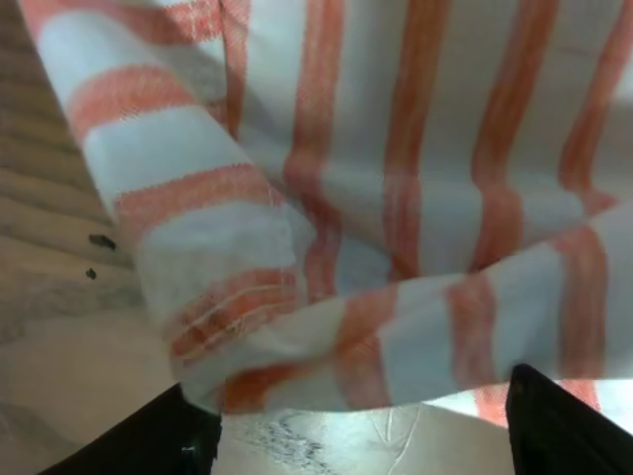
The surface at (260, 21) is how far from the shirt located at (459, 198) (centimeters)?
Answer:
About 6 centimeters.
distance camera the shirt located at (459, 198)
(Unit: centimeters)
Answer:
About 10 centimeters.
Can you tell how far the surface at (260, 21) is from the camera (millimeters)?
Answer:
About 94 millimeters.
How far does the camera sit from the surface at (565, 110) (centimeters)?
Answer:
About 9 centimeters.
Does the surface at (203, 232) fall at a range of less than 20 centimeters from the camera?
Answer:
Yep.
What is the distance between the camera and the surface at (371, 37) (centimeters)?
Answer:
About 9 centimeters.
